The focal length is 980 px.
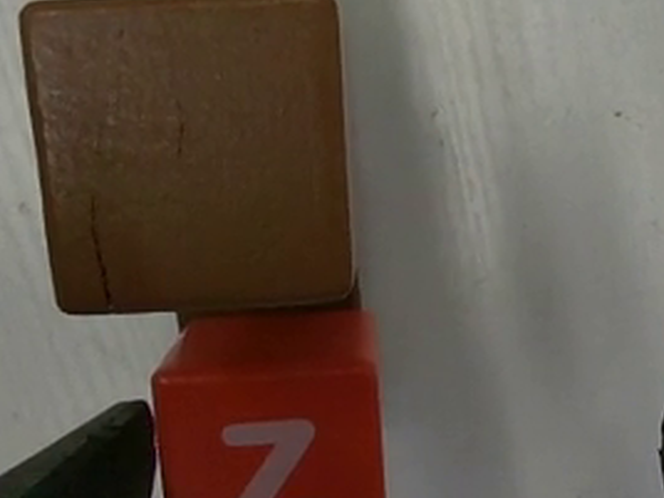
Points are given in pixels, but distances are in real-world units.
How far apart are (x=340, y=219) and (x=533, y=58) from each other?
0.092 metres

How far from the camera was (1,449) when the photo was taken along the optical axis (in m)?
0.191

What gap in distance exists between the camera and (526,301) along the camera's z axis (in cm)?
18.1

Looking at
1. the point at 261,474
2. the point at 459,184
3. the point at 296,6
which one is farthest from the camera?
the point at 459,184

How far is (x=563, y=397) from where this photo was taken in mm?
184

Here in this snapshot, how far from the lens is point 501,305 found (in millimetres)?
181

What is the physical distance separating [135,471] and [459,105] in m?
0.085

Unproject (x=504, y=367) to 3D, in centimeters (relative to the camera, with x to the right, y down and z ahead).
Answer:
(3.3, 2.3, 18.4)

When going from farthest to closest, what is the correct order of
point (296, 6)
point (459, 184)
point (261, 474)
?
point (459, 184), point (261, 474), point (296, 6)

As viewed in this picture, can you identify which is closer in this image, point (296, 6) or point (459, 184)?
point (296, 6)

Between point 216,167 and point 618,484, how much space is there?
0.127 meters

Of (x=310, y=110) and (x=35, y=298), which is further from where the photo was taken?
(x=35, y=298)

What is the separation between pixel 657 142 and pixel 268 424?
0.302 feet

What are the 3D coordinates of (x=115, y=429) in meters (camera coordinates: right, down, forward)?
(-0.028, 0.024, 0.130)

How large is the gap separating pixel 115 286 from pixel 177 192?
1.1 cm

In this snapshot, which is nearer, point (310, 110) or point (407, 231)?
point (310, 110)

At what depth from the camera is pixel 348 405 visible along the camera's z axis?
0.415ft

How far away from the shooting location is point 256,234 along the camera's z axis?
94mm

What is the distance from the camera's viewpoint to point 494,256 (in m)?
0.180

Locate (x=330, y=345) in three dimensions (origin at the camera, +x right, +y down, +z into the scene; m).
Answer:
(0.000, 0.013, 0.133)

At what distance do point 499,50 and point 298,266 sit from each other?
3.65 inches

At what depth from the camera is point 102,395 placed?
0.188 metres

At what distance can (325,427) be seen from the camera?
127 mm
